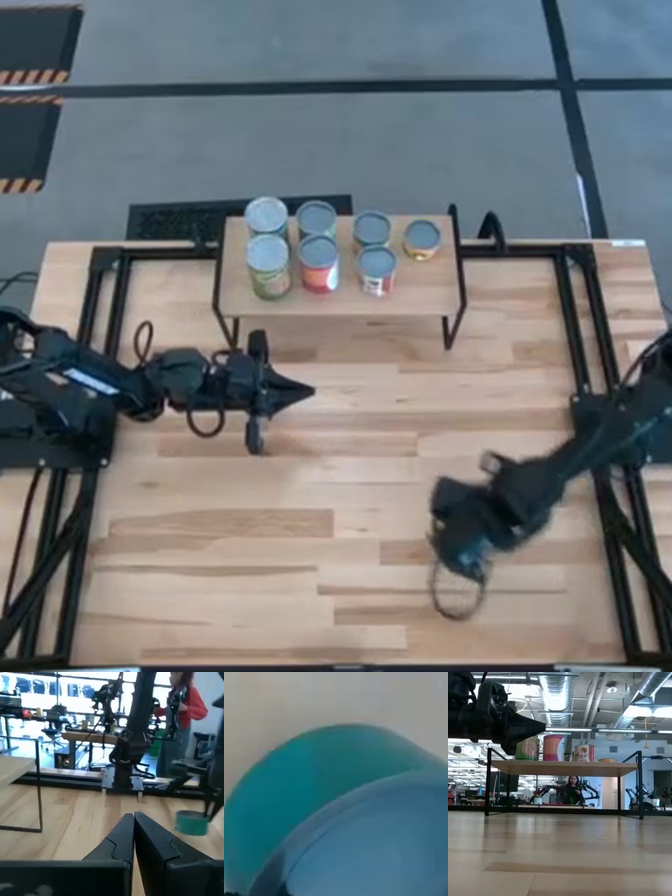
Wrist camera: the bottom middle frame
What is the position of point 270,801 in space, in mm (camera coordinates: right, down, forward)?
(-17, 5, 132)

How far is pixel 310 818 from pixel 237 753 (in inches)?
1.47

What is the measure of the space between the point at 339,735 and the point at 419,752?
0.023 metres

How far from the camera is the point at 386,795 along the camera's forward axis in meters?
0.138

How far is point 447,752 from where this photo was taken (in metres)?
0.162

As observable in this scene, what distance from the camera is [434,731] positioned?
0.524ft

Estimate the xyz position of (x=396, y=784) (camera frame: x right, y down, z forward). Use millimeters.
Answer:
(14, 0, 132)

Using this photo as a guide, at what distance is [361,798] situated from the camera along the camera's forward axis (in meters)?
0.125

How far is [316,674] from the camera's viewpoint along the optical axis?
14.4cm

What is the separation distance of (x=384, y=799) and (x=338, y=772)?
1.5cm

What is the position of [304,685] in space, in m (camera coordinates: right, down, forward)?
(-0.009, -0.027, 0.143)

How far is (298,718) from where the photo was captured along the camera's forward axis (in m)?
0.145

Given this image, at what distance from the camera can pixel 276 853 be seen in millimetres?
108

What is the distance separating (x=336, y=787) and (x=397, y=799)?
0.84 inches

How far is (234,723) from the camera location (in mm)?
139

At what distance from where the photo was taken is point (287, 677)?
14.1 cm
